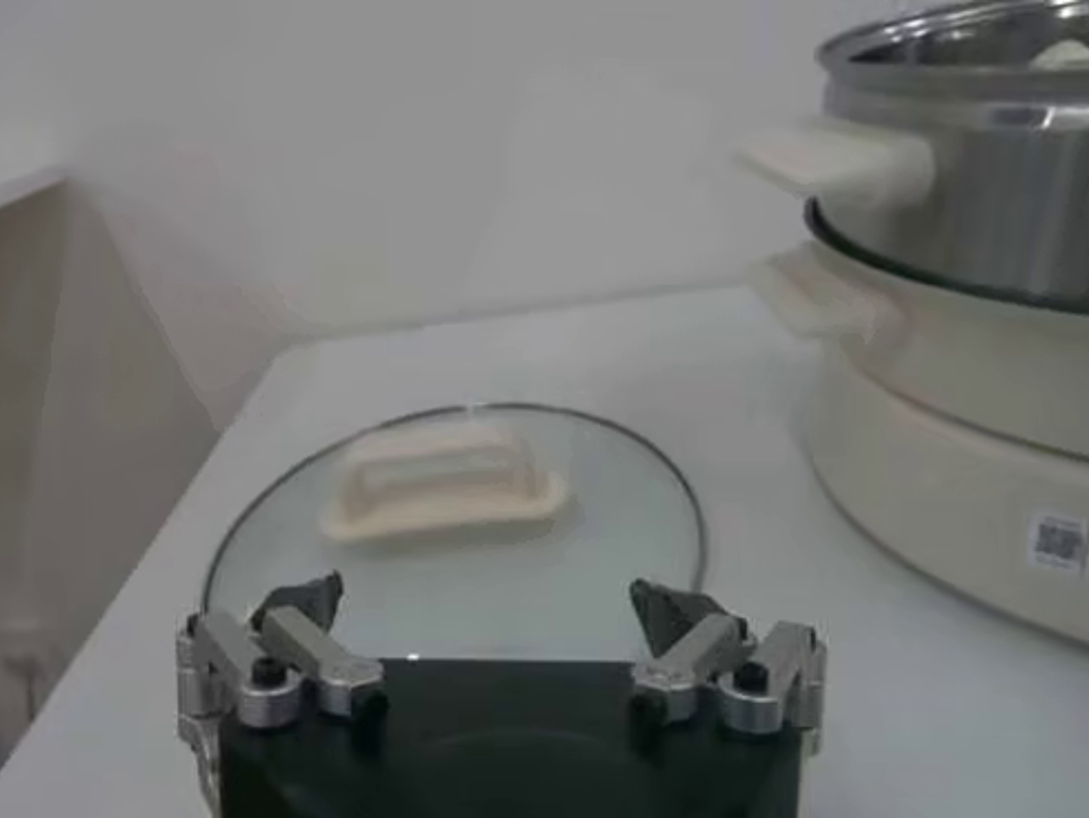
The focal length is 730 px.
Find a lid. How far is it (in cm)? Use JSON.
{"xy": [490, 514], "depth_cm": 38.0}
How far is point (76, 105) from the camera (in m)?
0.643
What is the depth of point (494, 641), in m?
0.351
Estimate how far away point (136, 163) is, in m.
0.662
